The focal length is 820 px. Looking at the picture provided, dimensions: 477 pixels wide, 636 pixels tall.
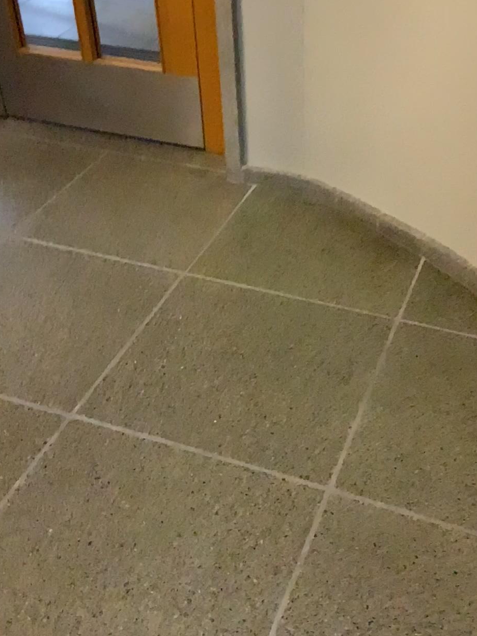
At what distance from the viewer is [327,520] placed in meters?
1.95

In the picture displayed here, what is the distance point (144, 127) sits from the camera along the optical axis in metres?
3.40

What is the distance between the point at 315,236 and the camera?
114 inches

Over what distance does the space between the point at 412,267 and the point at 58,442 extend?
4.13 ft

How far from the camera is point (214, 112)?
3.22 metres

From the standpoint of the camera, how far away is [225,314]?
2.57 m

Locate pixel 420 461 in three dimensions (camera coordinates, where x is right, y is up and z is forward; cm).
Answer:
(45, -36, 207)

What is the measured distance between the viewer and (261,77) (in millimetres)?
2891

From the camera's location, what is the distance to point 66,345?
2.49 metres

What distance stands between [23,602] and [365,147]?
5.69 ft

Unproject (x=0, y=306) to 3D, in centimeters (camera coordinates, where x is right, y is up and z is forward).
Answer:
(-76, 4, 266)

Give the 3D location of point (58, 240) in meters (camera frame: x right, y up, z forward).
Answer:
(-0.64, 0.28, 2.95)

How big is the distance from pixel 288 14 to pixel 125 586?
1867 millimetres

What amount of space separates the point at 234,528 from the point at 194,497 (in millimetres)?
134

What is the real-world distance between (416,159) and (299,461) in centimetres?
107

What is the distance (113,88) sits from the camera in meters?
3.39

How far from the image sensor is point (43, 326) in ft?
8.44

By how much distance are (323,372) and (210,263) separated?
658 millimetres
